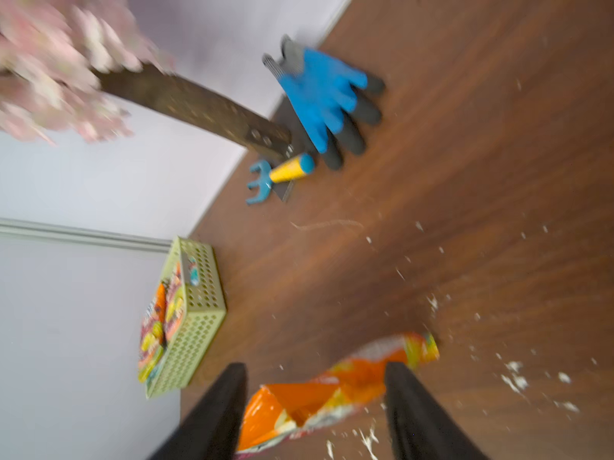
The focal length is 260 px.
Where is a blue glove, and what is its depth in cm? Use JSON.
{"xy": [322, 85], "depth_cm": 34.8}
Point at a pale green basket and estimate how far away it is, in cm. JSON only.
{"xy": [179, 363], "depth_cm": 55.2}
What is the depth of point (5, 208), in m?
0.609
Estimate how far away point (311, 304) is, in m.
0.339
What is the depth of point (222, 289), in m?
0.557
